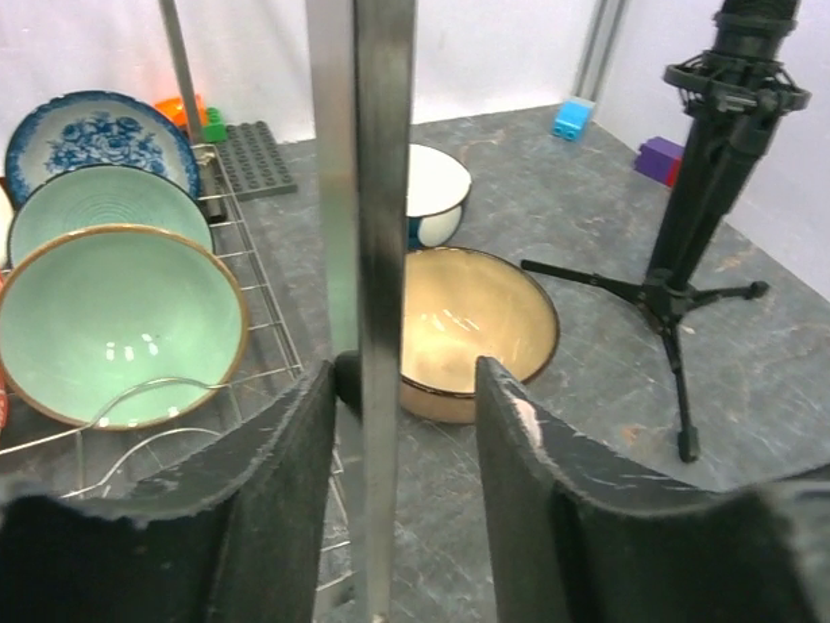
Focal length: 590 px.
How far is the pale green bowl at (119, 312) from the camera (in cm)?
32.8
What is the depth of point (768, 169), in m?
0.570
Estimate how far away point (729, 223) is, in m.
0.621
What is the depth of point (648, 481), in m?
0.074
